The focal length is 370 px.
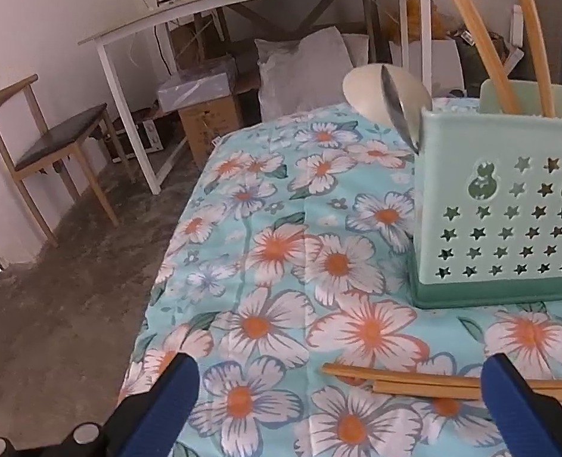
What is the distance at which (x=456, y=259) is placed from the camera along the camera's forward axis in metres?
0.203

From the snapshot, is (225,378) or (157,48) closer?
(225,378)

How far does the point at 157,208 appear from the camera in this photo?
4.478 feet

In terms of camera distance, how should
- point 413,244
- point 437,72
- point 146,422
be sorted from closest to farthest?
point 146,422
point 413,244
point 437,72

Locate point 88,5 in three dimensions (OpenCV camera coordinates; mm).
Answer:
(-1134, -1263, 1583)

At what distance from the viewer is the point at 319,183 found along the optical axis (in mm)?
338

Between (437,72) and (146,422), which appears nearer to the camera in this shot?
(146,422)

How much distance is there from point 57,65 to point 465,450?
2011mm

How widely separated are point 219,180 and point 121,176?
4.828 feet

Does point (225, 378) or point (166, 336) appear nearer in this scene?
point (225, 378)

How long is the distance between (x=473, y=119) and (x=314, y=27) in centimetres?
192.1

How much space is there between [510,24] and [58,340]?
8.818ft

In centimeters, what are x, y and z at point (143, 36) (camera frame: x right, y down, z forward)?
(-92.1, -124.1, 202.2)

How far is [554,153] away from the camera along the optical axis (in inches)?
5.69

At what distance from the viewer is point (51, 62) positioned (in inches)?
54.97

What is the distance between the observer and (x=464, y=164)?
16.1 cm

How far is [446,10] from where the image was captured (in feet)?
5.641

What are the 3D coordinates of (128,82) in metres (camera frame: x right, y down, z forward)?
(-0.961, -0.904, 2.000)

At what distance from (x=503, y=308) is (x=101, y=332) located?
39.71 inches

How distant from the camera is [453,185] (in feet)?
0.561

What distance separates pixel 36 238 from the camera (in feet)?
4.425

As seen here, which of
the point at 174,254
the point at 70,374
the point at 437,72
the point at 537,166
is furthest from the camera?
the point at 437,72

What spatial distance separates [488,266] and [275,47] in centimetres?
159.9
